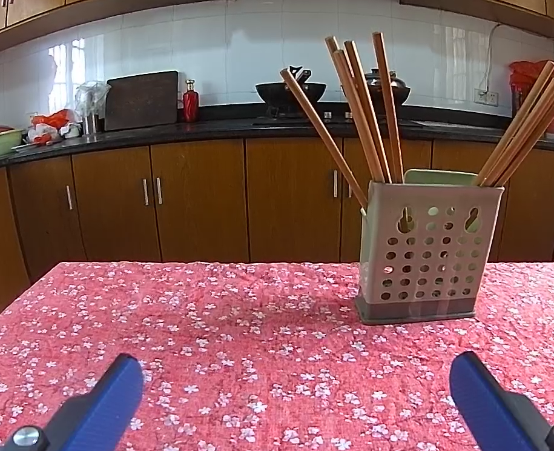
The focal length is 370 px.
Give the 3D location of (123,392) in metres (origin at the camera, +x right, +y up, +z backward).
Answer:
(-0.044, -0.046, -0.092)

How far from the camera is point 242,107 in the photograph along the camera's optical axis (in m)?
1.88

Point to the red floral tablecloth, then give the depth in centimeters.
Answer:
(239, 435), 22.0 centimeters

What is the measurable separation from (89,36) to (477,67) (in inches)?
87.93

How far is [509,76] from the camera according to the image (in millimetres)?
1801

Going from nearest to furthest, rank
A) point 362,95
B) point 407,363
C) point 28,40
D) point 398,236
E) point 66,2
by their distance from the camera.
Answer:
point 362,95
point 407,363
point 398,236
point 66,2
point 28,40

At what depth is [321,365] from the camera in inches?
11.47

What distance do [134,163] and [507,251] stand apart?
5.607 feet

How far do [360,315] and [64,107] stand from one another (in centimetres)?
216.5

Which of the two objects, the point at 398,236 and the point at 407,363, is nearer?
the point at 407,363

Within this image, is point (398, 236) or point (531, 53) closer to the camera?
point (398, 236)

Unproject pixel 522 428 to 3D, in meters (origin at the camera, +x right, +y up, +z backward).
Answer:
(0.055, -0.045, -0.061)

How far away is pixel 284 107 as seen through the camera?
158.9 cm

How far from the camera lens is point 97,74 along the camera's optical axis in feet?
5.97

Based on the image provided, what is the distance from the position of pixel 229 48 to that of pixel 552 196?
1.80 m

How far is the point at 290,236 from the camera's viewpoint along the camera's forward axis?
4.959 feet

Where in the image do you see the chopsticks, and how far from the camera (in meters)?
(363,114), 0.265 meters

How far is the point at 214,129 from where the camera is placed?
1419 mm

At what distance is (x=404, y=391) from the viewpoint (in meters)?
0.25

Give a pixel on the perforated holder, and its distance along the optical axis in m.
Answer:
(427, 259), 0.327 m
